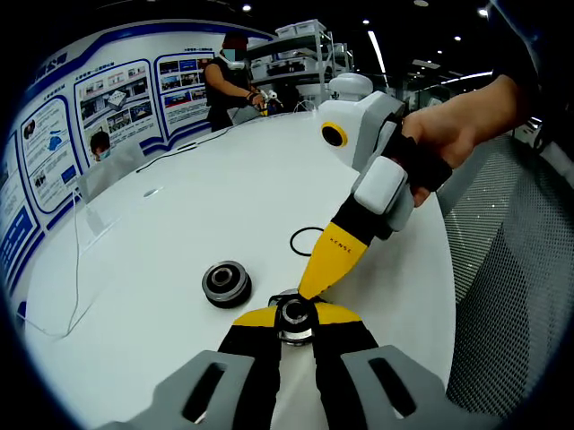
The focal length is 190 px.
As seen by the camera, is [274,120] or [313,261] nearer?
[313,261]

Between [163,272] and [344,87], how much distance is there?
27.5 centimetres

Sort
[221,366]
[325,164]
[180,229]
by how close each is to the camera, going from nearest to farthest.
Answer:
[221,366] → [180,229] → [325,164]

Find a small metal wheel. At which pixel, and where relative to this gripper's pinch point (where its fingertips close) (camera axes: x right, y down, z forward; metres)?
(295,317), offset (-0.002, 0.010, 0.005)

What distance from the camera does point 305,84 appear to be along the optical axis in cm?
301.5

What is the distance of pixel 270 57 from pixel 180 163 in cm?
323.8

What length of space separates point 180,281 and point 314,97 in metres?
2.615

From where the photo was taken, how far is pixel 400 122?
0.123m

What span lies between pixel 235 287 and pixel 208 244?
9.6 cm

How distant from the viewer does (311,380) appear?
3.66 inches

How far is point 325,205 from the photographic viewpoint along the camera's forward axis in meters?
0.257

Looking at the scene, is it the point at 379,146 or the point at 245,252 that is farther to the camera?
the point at 245,252

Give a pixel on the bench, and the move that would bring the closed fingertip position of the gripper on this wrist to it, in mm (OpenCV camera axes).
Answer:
(179,206), offset (-211, -83, 189)

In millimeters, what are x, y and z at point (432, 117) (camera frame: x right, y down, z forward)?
(113, -83, 106)

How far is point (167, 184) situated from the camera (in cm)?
41.2

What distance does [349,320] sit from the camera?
0.275 feet

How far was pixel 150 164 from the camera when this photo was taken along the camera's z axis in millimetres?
639

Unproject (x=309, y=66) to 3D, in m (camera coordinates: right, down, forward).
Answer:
(0.219, -1.972, 1.856)

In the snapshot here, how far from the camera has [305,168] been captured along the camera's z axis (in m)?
0.370
